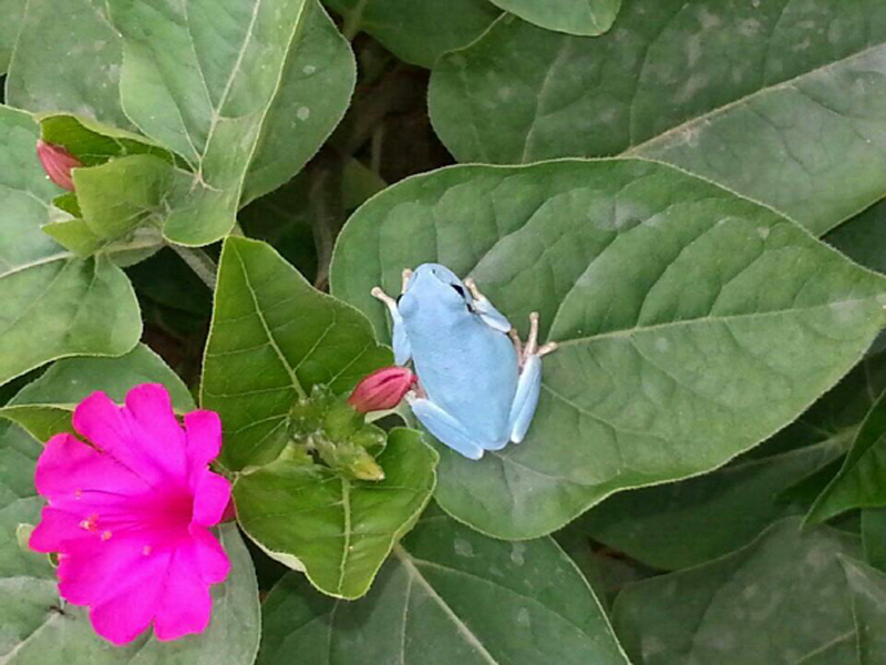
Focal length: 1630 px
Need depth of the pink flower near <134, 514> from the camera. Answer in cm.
Approximately 25.1 centimeters

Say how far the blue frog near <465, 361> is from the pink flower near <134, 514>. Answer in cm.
Approximately 6.6 centimeters

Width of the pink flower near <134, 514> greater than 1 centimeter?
Yes

